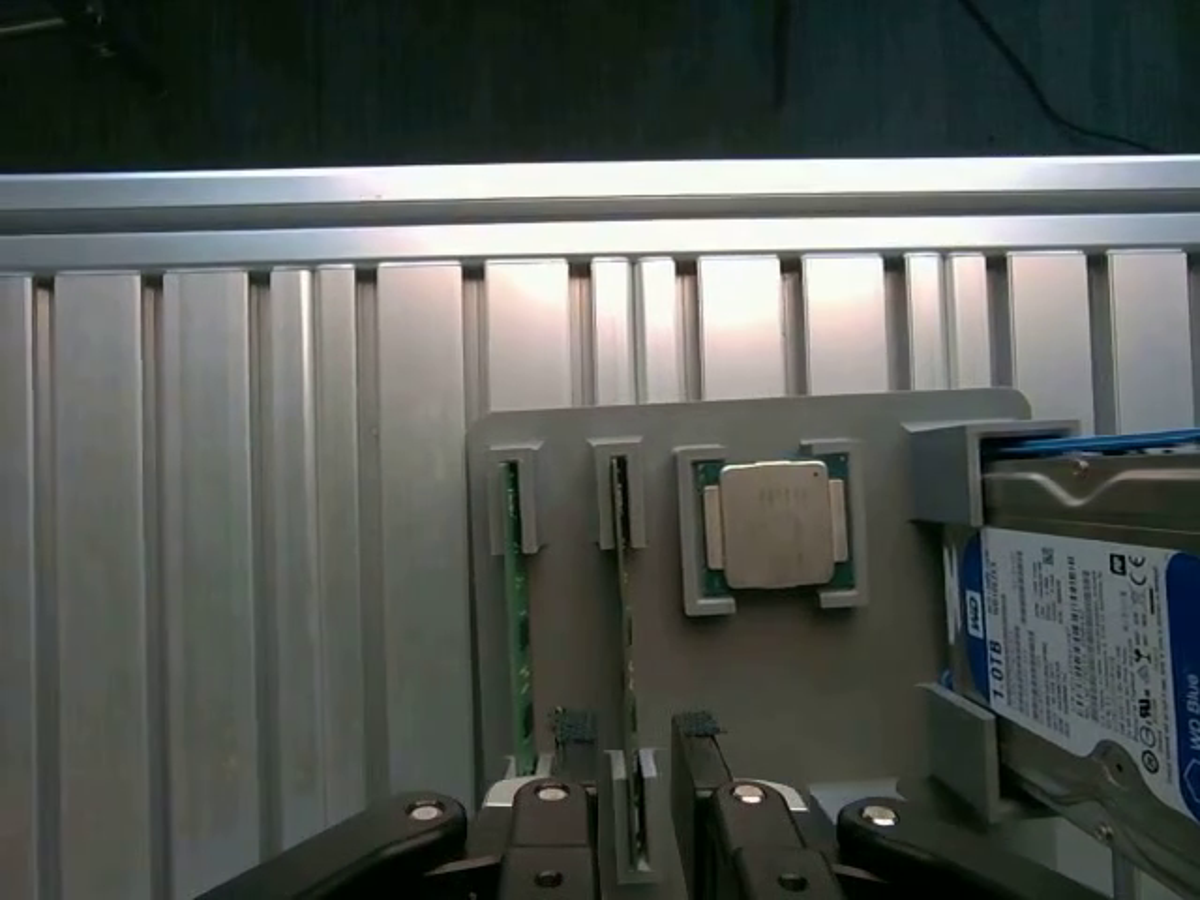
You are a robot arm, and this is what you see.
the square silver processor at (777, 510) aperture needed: 3.8 centimeters
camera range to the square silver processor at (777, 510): 25.4 centimeters
